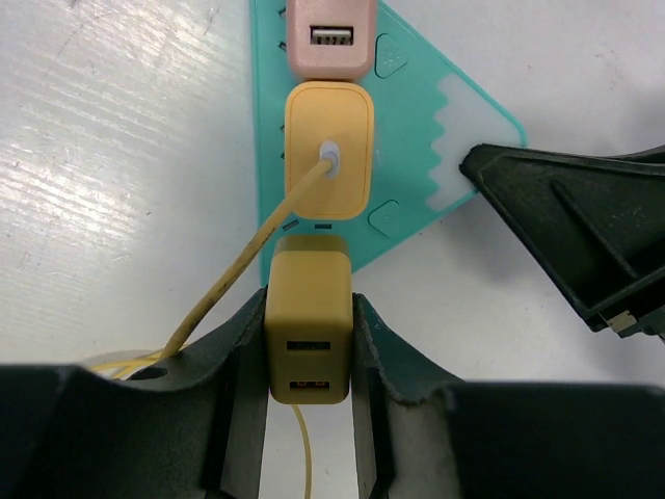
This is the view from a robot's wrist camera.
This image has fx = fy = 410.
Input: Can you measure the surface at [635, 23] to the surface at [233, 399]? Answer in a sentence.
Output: The vector from the surface at [635, 23] to the surface at [233, 399] has a length of 29.6 cm.
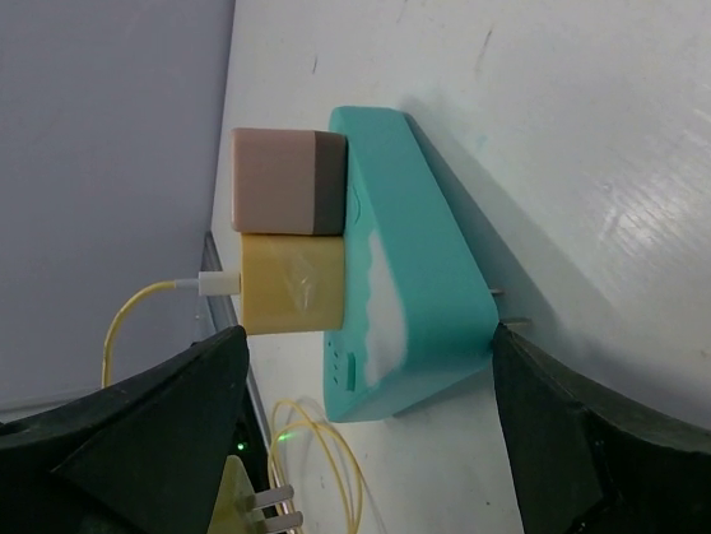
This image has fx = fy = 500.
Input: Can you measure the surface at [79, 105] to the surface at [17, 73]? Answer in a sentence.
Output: The vector from the surface at [79, 105] to the surface at [17, 73] has a length of 5.3 cm.
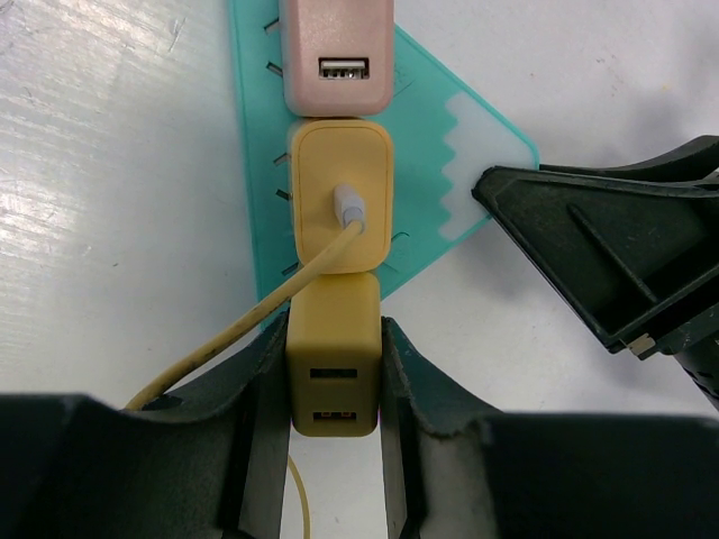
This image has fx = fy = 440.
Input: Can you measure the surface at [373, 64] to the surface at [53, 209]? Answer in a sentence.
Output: The vector from the surface at [373, 64] to the surface at [53, 209] has a length of 12.8 cm.
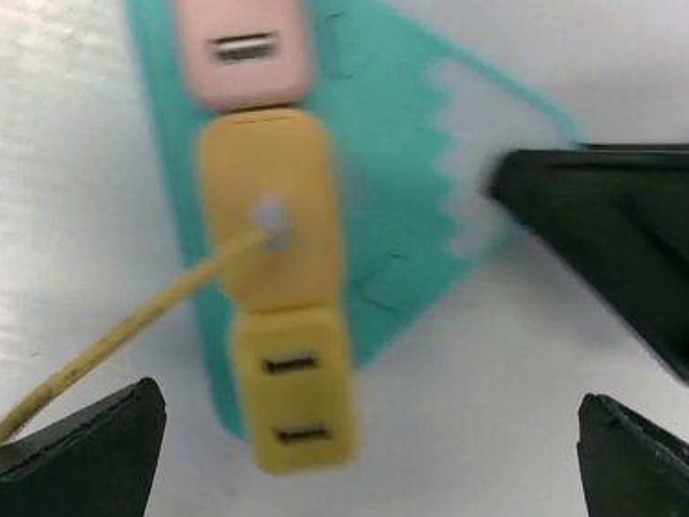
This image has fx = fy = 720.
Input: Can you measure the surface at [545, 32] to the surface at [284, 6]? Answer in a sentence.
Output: The vector from the surface at [545, 32] to the surface at [284, 6] has a length of 13.3 cm.
